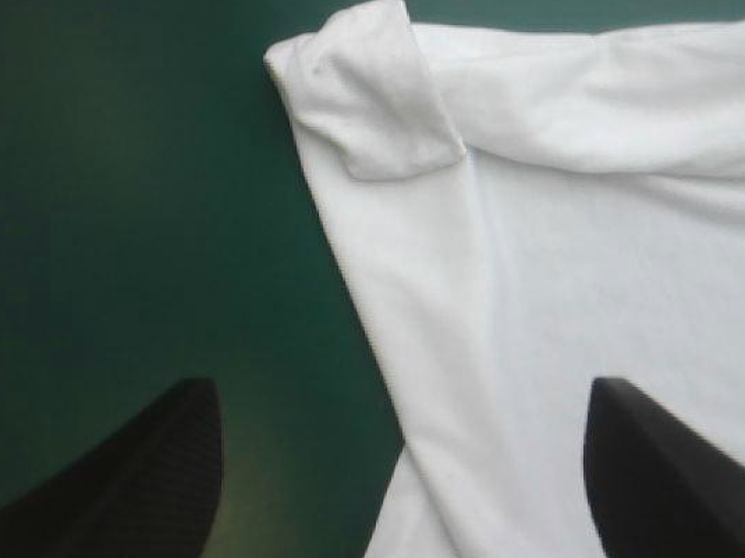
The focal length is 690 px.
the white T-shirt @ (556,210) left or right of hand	right
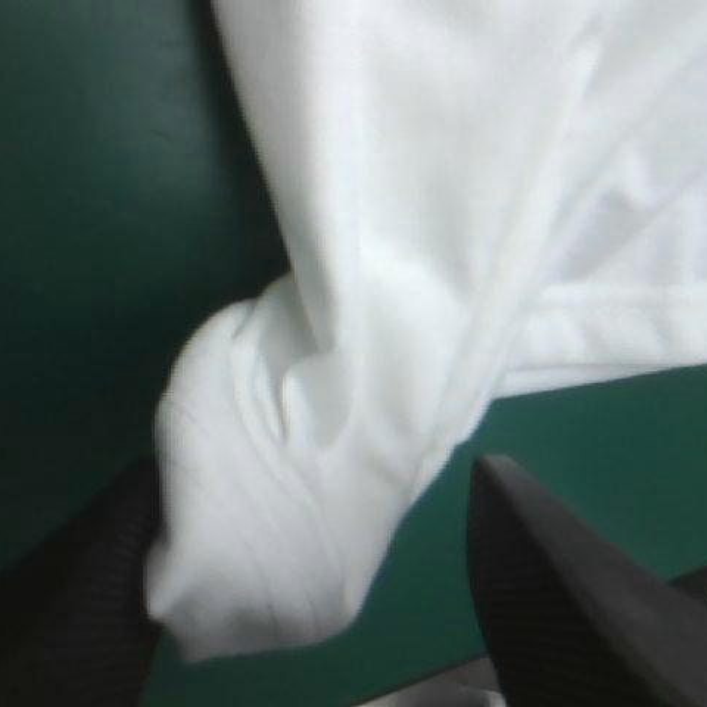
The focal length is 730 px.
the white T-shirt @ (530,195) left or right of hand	right
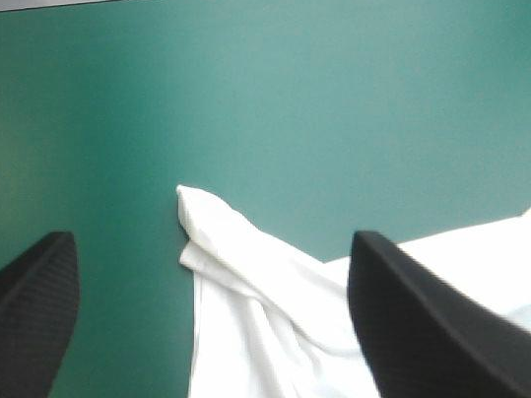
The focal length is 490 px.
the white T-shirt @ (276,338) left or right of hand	right
